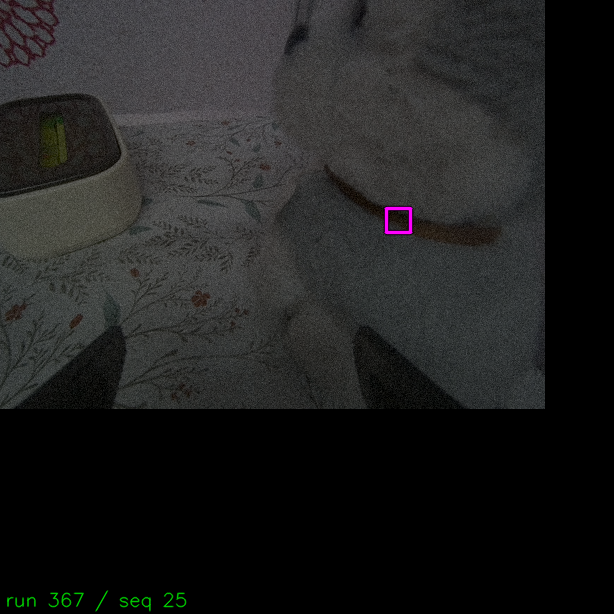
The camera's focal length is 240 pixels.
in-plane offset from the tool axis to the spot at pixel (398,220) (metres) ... right: 0.064, up: 0.040
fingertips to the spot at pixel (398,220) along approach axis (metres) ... 0.023
